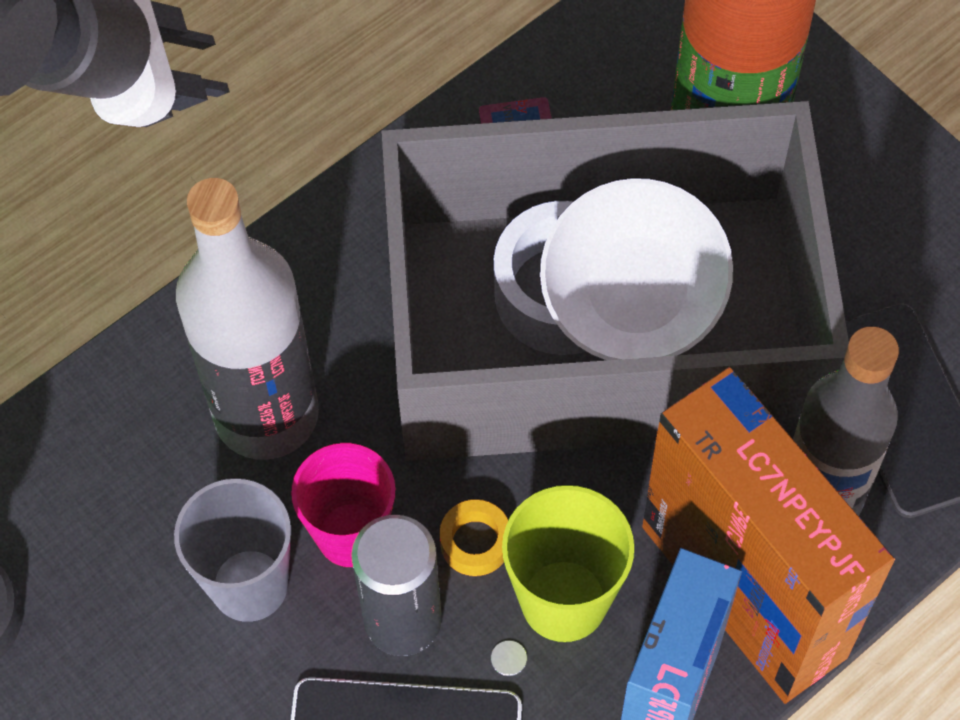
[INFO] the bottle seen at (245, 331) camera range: 1.31 m
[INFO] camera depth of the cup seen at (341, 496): 1.45 m
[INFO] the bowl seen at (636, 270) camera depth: 1.47 m
